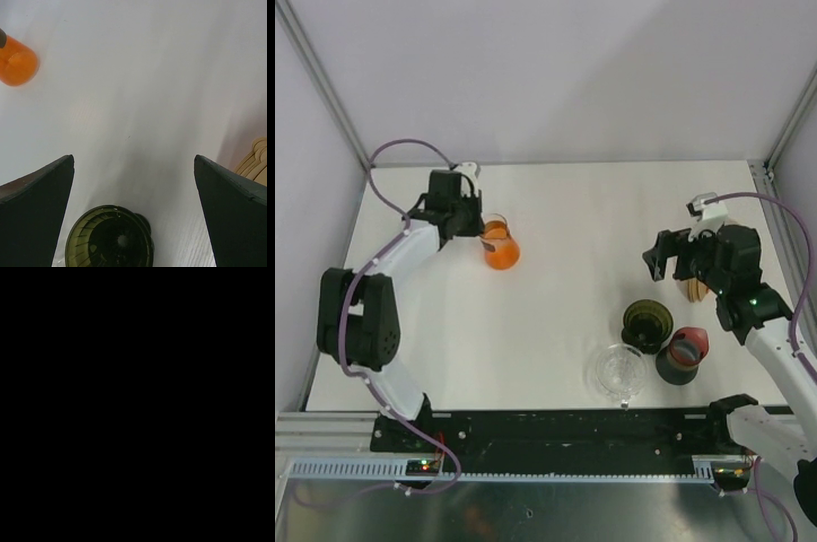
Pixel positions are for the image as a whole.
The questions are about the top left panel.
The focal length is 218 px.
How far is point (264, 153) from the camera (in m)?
0.23
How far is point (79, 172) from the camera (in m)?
0.37
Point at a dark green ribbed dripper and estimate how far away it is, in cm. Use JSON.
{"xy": [110, 239], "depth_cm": 31.5}
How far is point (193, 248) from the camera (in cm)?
30.4
